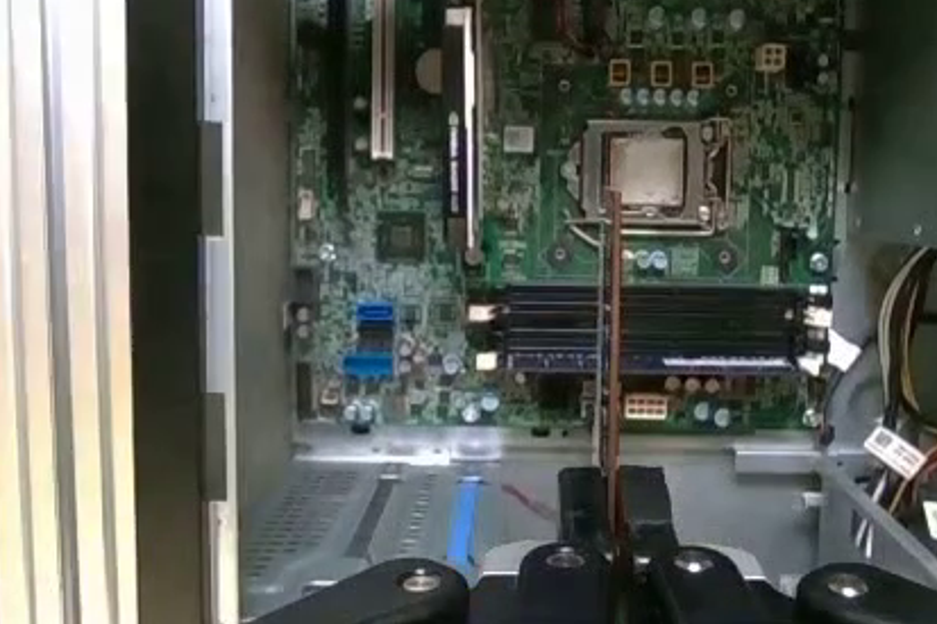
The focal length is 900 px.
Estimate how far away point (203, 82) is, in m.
0.248
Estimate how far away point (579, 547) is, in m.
0.126
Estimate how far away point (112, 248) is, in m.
0.417
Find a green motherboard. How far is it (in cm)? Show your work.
Location: (661, 66)
Edges: (294, 155), (836, 164)
Span in pixels = sqrt((836 - 294)^2 + (164 - 155)^2) = 542 px
Actual span: about 24.5 cm
Depth = focal length * actual span / span in pixels = 900 * 24.5 / 542 = 40.7 cm
